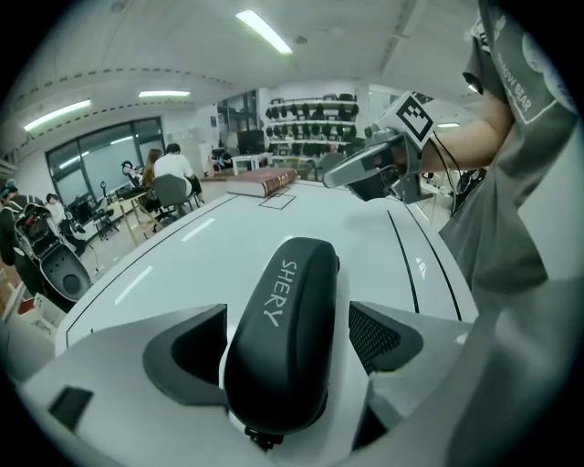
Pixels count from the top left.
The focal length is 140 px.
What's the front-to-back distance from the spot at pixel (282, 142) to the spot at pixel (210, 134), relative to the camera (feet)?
4ft
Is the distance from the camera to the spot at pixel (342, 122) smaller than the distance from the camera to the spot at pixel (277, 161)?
Yes
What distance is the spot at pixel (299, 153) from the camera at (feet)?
9ft
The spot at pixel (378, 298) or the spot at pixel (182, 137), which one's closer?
The spot at pixel (378, 298)
